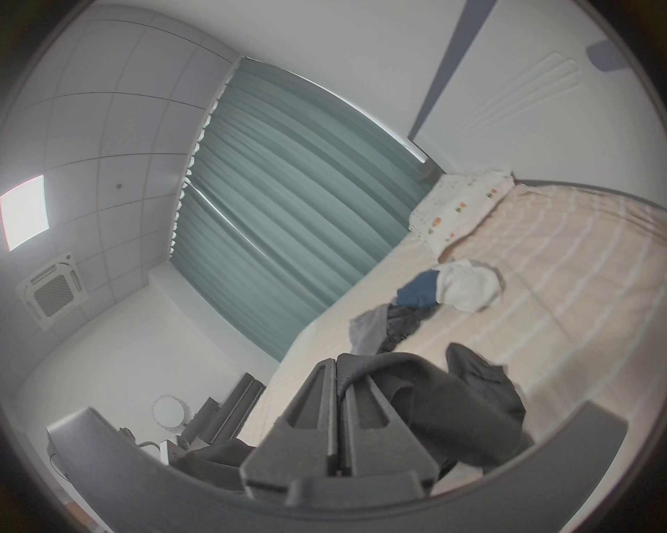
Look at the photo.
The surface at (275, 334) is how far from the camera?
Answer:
2.524 metres.
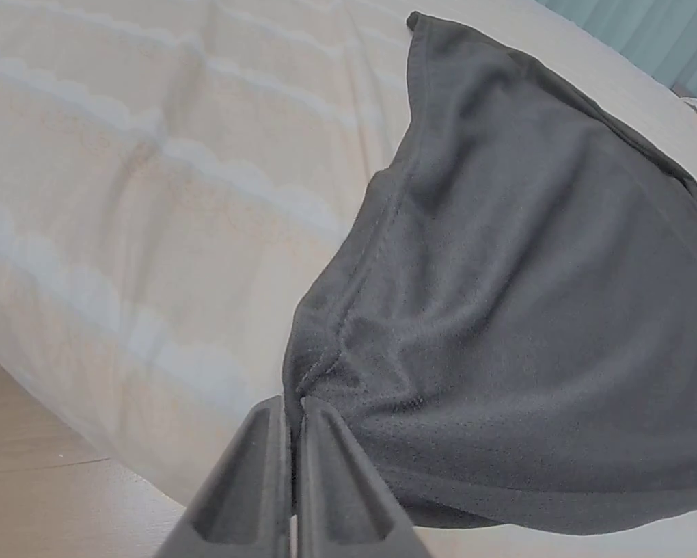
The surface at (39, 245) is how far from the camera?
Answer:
0.100 metres.
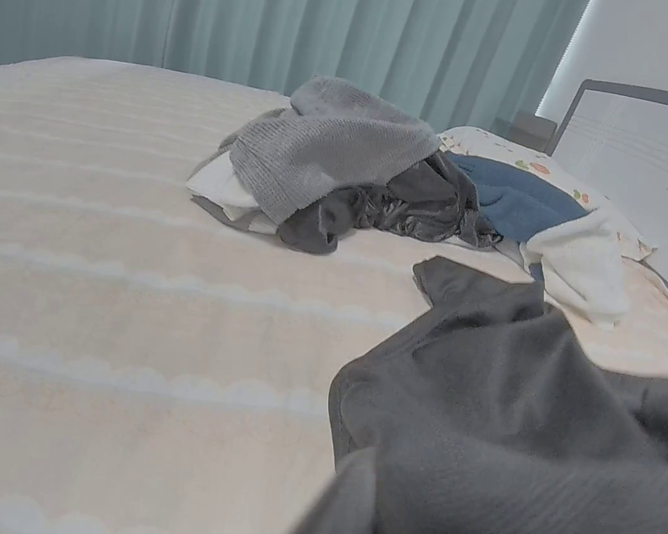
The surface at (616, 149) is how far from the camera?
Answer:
0.707 metres.
